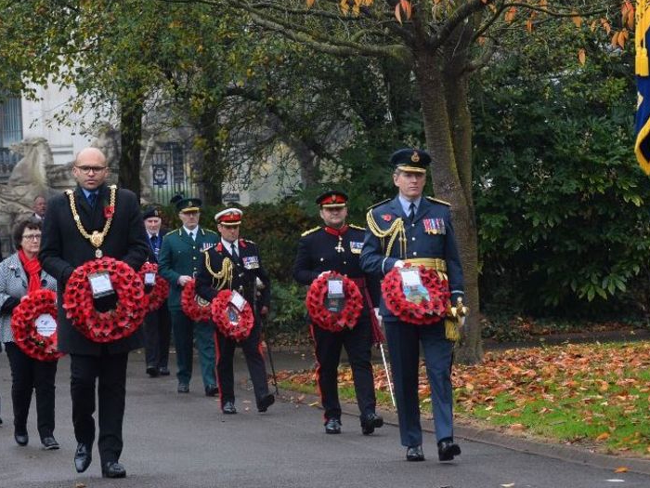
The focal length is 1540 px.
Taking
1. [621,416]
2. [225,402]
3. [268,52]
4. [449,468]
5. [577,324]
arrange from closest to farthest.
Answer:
1. [449,468]
2. [621,416]
3. [225,402]
4. [268,52]
5. [577,324]

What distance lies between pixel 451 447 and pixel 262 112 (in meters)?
14.4

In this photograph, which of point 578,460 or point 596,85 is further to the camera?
point 596,85

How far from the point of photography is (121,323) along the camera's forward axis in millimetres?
10086

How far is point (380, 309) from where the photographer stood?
11389 millimetres

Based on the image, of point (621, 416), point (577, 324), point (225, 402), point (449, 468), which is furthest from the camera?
point (577, 324)

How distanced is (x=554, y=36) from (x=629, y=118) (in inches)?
111

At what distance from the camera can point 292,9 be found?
1547 centimetres

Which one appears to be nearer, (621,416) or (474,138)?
(621,416)

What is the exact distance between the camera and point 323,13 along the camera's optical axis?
15740mm

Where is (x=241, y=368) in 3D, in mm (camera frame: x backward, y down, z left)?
(-19788, 1597, 1067)

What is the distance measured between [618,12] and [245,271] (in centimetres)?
626

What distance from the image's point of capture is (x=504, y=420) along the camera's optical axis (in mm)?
12911

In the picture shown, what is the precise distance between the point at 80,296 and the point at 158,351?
8.89 meters

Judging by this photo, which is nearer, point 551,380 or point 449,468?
point 449,468

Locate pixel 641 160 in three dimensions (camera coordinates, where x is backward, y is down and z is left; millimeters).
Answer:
(-10444, -563, -2131)

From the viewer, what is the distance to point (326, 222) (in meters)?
13.9

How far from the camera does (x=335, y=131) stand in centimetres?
2531

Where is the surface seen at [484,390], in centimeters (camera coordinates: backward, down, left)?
(-1469, 139, -151)

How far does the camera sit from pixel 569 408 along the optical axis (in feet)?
43.3

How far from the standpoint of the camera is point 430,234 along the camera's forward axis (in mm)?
10972

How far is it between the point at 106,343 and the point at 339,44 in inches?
273

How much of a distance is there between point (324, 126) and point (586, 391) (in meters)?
11.4
